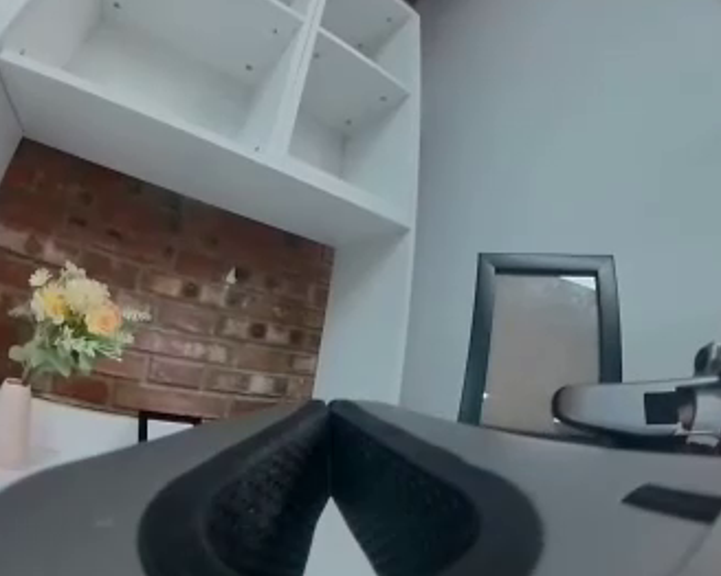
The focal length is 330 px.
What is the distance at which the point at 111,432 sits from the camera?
450mm

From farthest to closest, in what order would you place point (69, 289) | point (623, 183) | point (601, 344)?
point (623, 183) > point (69, 289) > point (601, 344)

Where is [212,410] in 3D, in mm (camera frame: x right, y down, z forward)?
(-306, 267, 655)

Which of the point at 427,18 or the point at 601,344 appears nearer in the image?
the point at 601,344

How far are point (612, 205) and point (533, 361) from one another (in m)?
0.589

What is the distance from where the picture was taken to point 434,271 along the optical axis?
3.131 feet

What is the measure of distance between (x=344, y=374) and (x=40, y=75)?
2.241 feet

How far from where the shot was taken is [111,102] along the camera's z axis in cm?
29.0

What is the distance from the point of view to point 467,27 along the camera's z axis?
99.2cm

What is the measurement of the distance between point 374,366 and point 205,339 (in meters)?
0.350

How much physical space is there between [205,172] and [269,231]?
0.300 m

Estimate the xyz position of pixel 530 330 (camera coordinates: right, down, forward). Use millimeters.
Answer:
(127, 34, 241)

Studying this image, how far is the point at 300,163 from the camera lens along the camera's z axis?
1.498 feet

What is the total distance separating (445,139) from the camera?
1.004m

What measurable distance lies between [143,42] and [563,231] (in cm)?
99.8

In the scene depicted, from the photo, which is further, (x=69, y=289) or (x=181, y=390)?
(x=181, y=390)

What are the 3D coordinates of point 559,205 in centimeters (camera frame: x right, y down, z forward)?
(46.0, -17.5, 69.7)

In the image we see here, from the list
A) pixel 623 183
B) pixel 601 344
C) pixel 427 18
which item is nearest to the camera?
pixel 601 344

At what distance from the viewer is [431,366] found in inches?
35.36

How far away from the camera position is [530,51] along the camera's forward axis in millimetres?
784

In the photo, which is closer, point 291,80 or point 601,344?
point 601,344

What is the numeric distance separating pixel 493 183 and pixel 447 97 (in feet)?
1.384

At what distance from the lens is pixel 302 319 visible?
31.75 inches
